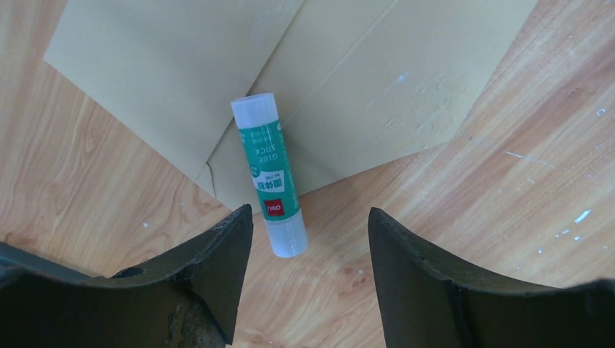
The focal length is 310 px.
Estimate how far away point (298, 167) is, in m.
0.162
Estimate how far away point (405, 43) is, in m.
0.132
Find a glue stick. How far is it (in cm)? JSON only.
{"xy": [254, 109], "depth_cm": 13.5}
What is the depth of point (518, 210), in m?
0.161
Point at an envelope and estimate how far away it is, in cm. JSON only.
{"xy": [378, 69], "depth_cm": 13.7}
